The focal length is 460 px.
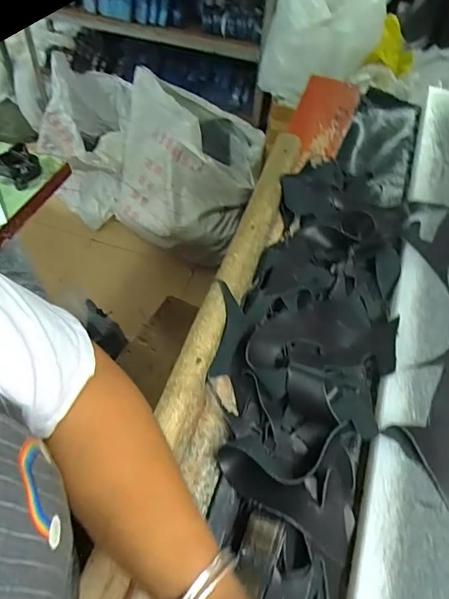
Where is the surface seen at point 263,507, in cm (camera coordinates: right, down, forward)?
(3.8, 20.1, 44.1)

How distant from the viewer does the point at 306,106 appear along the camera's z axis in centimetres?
114.9

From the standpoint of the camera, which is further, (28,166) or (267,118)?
(267,118)

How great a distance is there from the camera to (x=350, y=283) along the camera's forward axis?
0.654m

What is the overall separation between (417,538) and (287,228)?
0.429 metres

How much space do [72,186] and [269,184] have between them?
135.3 centimetres

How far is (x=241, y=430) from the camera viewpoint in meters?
0.496

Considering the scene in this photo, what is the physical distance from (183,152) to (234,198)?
293 millimetres

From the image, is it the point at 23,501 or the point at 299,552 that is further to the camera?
the point at 299,552

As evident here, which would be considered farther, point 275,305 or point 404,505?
point 275,305

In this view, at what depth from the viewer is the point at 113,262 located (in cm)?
189.6

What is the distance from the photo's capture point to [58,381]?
0.315 meters

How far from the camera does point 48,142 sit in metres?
1.635

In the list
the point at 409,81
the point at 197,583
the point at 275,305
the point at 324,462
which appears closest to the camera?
the point at 197,583

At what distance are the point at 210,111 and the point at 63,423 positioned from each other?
1.529 metres

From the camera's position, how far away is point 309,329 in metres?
0.568

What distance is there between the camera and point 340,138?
0.877 meters

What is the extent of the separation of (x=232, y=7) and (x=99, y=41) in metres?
0.551

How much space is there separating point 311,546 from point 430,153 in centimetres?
67.5

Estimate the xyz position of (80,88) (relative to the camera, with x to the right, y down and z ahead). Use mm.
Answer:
(-515, -751, 1627)

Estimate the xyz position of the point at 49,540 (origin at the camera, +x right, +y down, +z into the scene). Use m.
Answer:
(-0.096, 0.133, 0.252)

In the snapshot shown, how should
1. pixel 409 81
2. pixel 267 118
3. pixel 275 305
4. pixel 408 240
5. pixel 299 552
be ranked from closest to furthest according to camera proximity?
pixel 299 552 → pixel 275 305 → pixel 408 240 → pixel 409 81 → pixel 267 118

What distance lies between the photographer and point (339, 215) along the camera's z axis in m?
0.701
